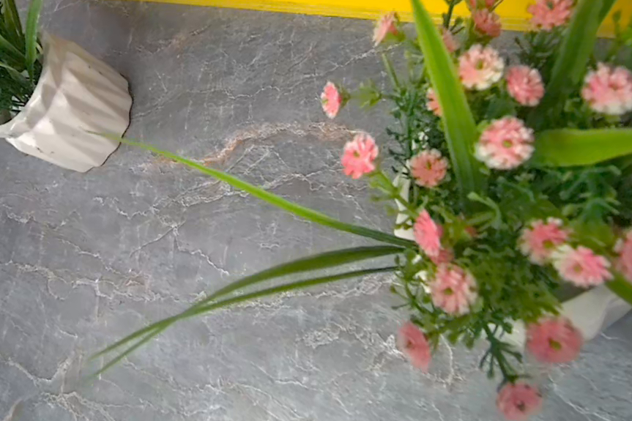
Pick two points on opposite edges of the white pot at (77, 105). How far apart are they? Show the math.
True size ~ 8.5 cm
Opposite edges: (34, 156), (101, 61)
Apparent size = sqrt((101 - 34)**2 + (156 - 61)**2) = 116 px
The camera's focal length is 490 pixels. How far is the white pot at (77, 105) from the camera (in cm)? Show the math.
Distance from the camera = focal length * true size / apparent size = 490 * 8.5 / 116 = 35.9 cm
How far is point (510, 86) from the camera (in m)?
0.123
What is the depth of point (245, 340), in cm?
30.1
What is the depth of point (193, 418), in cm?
30.5
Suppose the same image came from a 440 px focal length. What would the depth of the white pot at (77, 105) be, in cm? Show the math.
Distance from the camera = focal length * true size / apparent size = 440 * 8.5 / 116 = 32.2 cm
